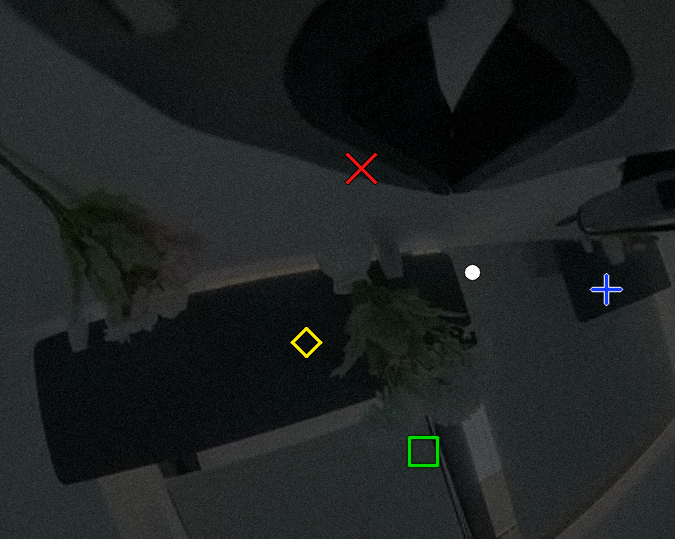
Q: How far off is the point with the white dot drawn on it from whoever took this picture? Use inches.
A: 29.6 inches
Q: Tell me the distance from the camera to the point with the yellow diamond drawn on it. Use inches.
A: 17.8 inches
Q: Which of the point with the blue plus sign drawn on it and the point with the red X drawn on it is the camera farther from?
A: the point with the blue plus sign drawn on it
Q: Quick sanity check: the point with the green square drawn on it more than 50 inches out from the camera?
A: no
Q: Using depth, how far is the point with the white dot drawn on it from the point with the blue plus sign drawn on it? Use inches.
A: 16.7 inches
